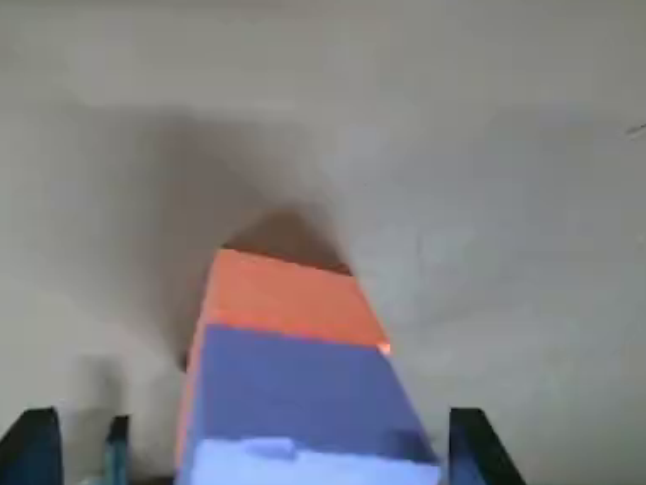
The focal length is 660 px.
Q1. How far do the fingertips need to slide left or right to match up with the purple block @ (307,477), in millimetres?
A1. 11 mm right

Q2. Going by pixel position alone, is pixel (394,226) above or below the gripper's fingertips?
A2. above

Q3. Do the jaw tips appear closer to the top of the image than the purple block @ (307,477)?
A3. yes

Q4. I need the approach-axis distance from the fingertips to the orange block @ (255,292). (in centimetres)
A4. 7.7 cm

